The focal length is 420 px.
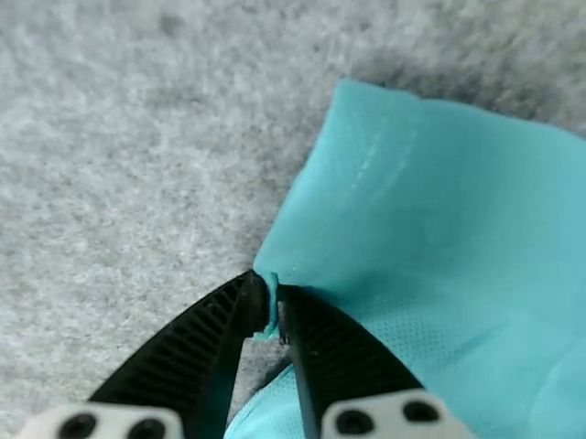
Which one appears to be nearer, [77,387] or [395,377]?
[395,377]

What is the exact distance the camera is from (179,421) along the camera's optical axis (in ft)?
0.242

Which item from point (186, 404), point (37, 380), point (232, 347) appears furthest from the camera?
point (37, 380)

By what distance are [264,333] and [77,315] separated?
0.206 feet

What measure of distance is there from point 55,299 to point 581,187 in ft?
0.499

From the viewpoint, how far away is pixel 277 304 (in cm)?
12.6

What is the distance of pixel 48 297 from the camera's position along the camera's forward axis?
133mm

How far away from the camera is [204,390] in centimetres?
8.4

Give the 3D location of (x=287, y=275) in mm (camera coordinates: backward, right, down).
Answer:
(-126, 2, 18)

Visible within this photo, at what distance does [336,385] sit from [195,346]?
3.3 cm

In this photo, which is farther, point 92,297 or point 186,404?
point 92,297

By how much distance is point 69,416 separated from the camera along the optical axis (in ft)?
0.244

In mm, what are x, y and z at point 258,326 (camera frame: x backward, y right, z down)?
(-123, -6, 33)

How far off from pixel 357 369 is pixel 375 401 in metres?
0.011

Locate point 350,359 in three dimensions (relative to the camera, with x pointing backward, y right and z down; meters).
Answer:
(-0.093, 0.015, 0.032)

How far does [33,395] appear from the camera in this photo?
0.550ft

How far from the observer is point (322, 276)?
12.5 centimetres

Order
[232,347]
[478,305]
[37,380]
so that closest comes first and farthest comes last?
[232,347] → [478,305] → [37,380]

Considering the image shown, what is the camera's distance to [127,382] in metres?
0.086

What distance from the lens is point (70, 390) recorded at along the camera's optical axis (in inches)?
6.44

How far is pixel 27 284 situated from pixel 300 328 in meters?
0.087

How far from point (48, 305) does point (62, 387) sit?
0.049m

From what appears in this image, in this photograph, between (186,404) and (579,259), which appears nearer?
(186,404)
